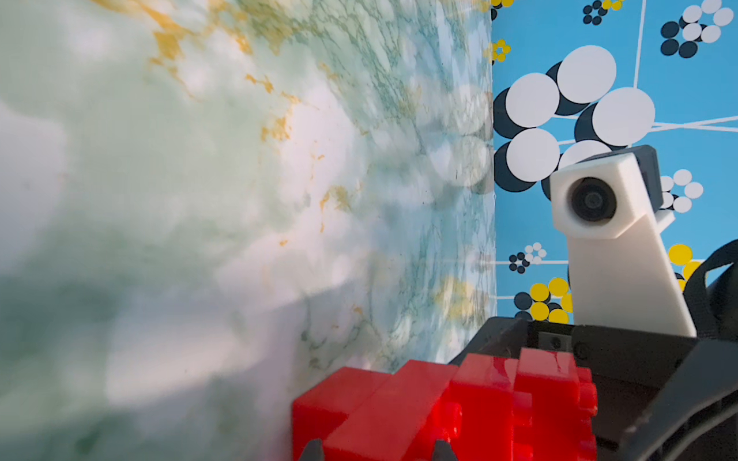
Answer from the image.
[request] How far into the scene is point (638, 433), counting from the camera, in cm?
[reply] About 10.6 centimetres.
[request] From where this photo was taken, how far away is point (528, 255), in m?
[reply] About 0.602 metres.
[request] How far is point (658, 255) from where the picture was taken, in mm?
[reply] About 169 millimetres.
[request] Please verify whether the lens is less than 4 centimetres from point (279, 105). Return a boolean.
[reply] False
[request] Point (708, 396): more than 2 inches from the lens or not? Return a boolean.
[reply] True
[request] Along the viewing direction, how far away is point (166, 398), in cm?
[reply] About 7.4 centimetres.
